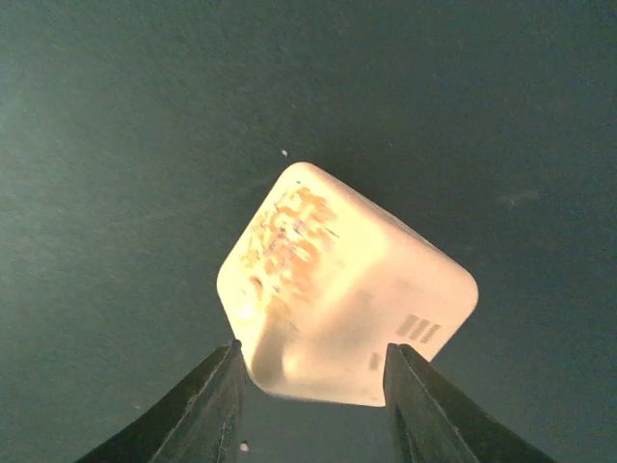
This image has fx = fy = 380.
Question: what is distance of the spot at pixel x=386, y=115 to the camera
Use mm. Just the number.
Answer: 151

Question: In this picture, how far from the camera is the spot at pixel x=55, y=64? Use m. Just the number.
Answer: 0.131

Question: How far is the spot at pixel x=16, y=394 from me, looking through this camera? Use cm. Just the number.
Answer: 17.1

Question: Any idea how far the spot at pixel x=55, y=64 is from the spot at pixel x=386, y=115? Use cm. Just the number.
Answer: 12.2

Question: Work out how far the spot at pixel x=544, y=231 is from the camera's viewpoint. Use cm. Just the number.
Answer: 17.7

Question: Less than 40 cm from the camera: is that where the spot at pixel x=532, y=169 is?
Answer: yes

